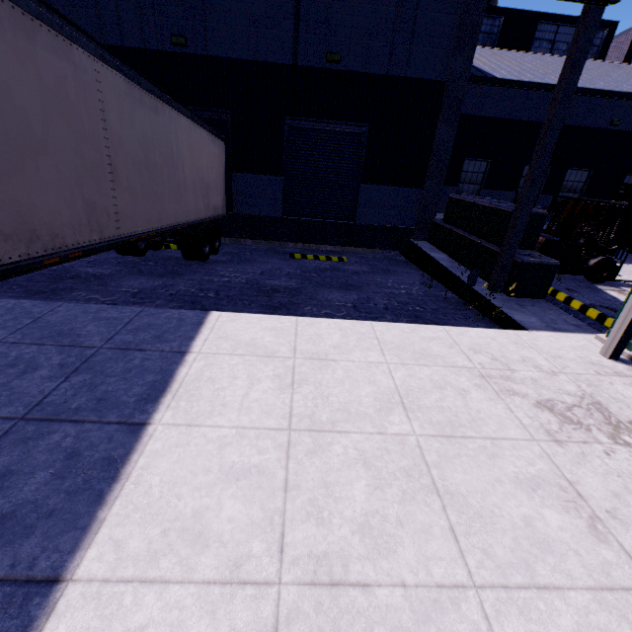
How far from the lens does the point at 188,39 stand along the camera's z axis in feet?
33.8

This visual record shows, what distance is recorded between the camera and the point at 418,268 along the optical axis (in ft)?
39.8

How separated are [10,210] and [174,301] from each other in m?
3.66

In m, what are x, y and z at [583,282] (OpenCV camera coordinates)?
(7.73, -0.96, 9.15)

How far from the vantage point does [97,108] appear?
454cm

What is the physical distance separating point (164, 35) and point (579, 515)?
1494 cm

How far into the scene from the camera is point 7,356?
3734 mm

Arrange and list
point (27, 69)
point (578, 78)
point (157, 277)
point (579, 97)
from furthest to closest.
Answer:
1. point (579, 97)
2. point (157, 277)
3. point (578, 78)
4. point (27, 69)

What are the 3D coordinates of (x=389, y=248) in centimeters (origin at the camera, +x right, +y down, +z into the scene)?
(314, -289, 1349)

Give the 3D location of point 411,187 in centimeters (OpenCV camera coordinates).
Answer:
(374, -505, 1239)

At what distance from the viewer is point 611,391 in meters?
4.11

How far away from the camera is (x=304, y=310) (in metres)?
7.00

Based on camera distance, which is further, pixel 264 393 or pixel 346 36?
pixel 346 36

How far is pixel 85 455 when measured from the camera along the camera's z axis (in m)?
2.65

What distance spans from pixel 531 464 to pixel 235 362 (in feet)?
10.8

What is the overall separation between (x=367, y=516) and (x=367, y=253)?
41.7 ft

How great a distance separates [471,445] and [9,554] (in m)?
3.63

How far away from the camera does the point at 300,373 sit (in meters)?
3.91

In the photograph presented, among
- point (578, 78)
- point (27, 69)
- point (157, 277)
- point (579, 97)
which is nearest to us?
point (27, 69)

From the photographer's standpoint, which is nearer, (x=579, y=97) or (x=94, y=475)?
(x=94, y=475)

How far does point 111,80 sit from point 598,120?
74.8 ft

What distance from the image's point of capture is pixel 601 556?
89.0 inches

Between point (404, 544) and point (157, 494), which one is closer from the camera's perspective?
point (404, 544)
